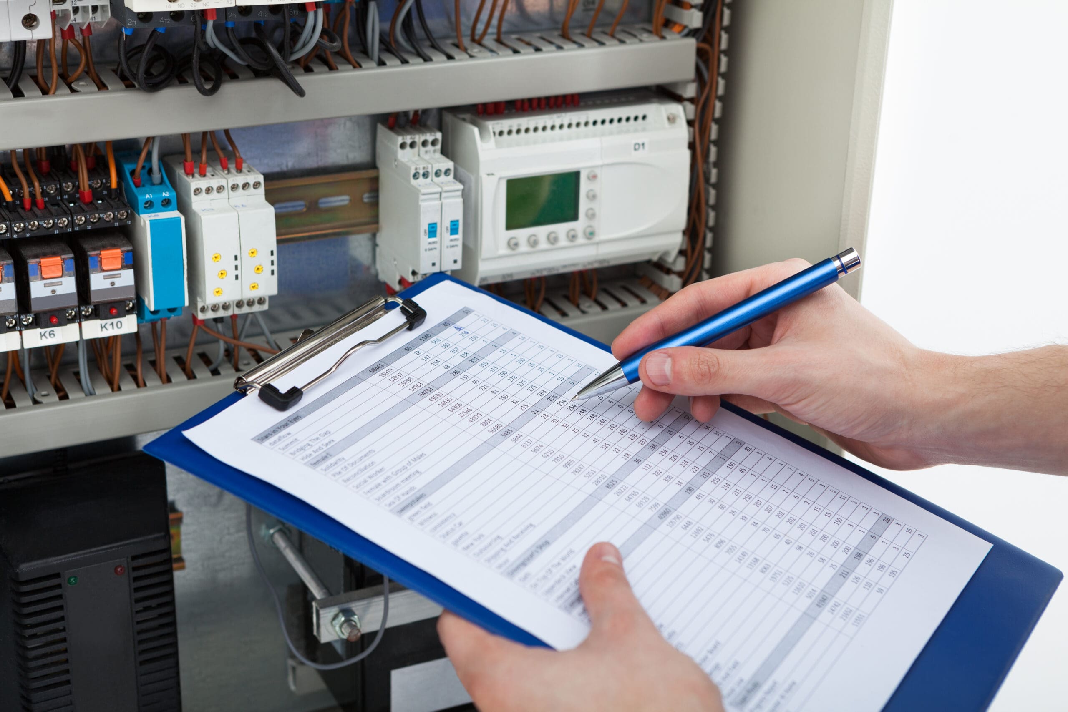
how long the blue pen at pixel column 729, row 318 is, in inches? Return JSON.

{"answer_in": 5.7}

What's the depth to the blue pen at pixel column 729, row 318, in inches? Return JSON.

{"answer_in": 27.9}

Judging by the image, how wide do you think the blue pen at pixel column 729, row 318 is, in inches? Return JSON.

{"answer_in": 0.4}

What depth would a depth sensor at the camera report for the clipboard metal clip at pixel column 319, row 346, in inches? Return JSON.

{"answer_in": 28.3}

